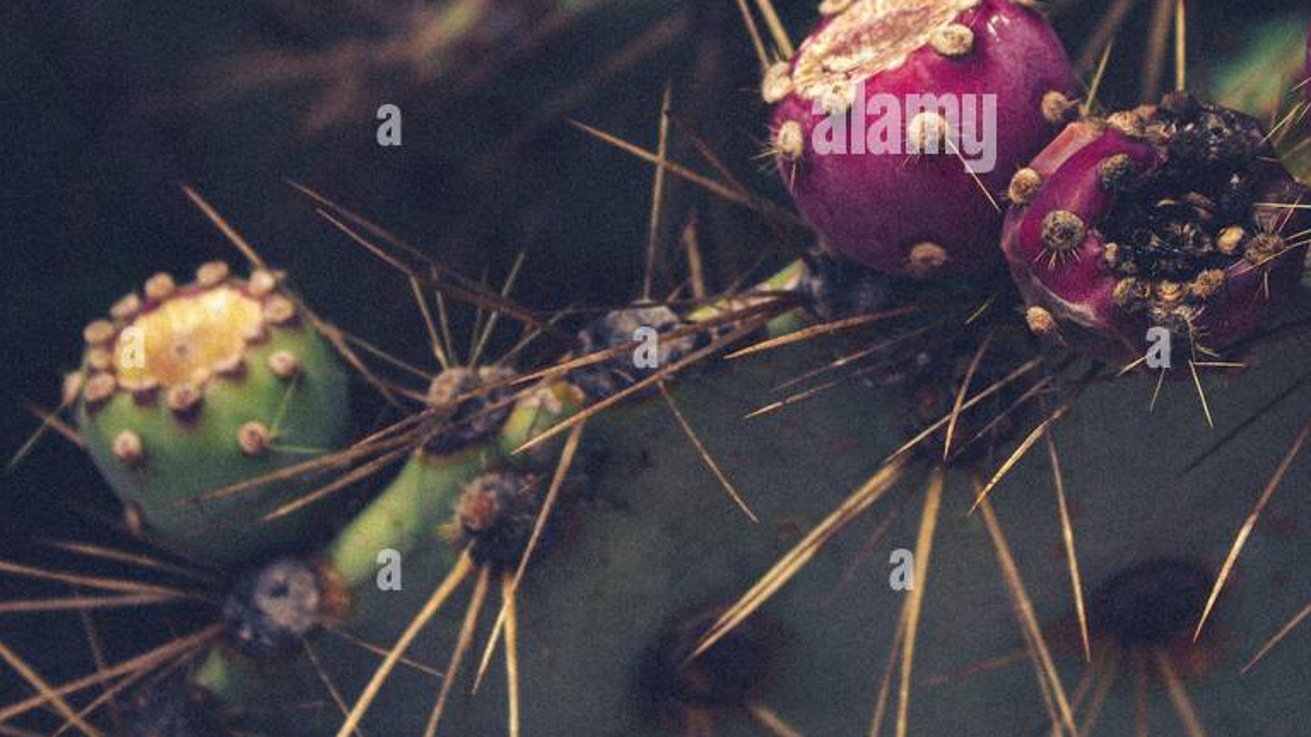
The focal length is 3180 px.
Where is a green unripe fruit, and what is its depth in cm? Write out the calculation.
Pixel: (209, 409)
Edges: (200, 269), (223, 563)
Span in the image = √((223 − 200)² + (563 − 269)²) = 295 px
Physical span ≈ 4.6 cm
Distance = focal length × physical span ÷ span in the image = 3180 × 4.6 ÷ 295 = 49.6 cm
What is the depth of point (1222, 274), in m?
0.439
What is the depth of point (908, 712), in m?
0.504
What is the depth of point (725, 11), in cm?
55.9
